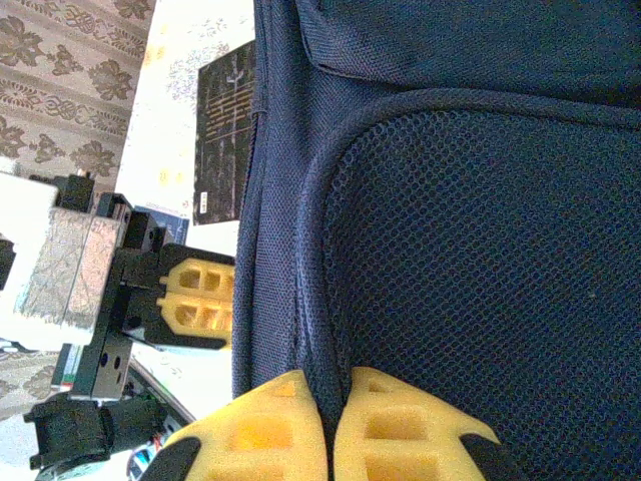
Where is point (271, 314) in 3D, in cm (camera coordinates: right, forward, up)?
(-1.4, 11.0, -2.1)

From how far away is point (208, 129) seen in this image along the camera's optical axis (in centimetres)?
48.4

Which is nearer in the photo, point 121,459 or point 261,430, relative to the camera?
point 261,430

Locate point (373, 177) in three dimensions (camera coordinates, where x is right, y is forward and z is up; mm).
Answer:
(12, 96, 15)

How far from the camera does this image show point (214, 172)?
0.470m

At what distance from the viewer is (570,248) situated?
0.354 feet

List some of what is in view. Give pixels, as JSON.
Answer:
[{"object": "mesh panel", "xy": [481, 301]}]

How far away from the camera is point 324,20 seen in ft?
0.372

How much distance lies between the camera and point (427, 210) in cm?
10.0

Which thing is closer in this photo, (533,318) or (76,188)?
(533,318)

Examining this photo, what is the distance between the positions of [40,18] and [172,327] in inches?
25.41

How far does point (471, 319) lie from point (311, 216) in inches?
1.98

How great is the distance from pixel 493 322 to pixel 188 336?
142 mm

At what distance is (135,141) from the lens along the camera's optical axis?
0.632m

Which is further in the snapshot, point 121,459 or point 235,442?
point 121,459

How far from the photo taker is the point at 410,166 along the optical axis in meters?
0.099

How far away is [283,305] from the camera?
10.6 cm

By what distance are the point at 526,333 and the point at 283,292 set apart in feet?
0.217
